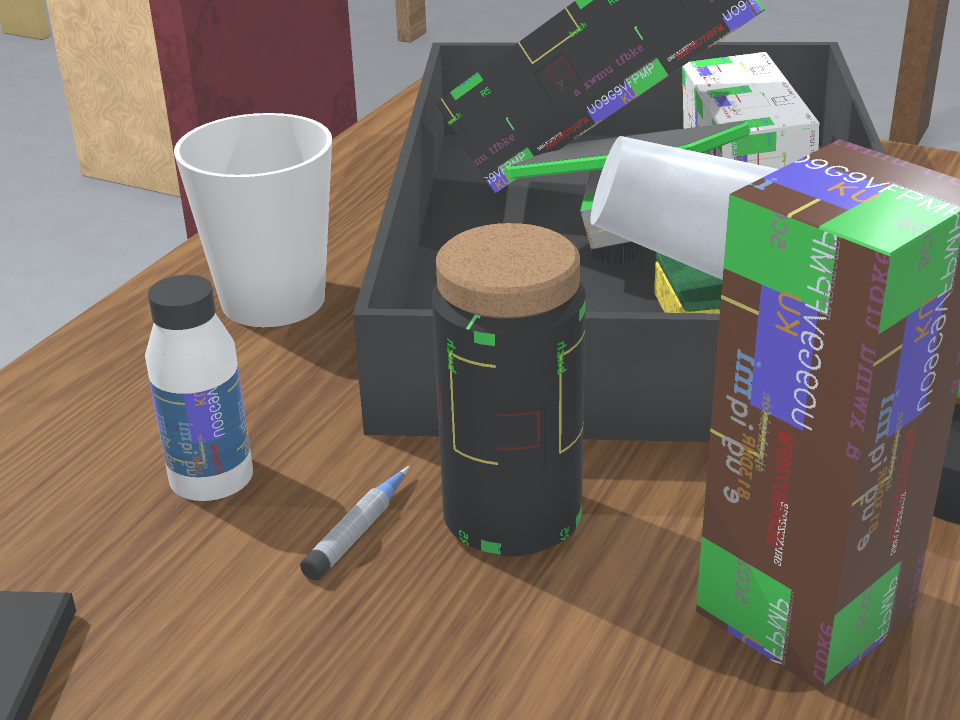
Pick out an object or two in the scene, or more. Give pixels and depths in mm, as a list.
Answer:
- box (830, 405): 497 mm
- bottle (196, 391): 647 mm

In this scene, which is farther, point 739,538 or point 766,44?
point 766,44

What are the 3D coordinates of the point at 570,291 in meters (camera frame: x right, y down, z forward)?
(0.038, -0.029, 0.575)

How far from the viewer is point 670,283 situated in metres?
0.794

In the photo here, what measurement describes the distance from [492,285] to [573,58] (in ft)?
1.150

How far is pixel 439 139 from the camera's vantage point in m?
1.020

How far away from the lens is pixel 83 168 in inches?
115.56

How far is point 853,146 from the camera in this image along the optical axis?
524 millimetres

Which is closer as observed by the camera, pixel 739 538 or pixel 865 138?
pixel 739 538

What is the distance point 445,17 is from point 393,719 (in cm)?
340.2

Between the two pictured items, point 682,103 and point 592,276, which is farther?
point 682,103

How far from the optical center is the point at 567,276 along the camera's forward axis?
0.570 meters

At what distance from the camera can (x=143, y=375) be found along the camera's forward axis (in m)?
0.781

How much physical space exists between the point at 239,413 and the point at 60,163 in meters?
2.520

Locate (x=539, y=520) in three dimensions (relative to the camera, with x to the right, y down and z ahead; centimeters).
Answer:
(2.7, 7.4, 62.4)

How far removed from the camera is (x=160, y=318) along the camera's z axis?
0.635m

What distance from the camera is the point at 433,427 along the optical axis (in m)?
0.720

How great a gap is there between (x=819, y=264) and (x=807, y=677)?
190 millimetres
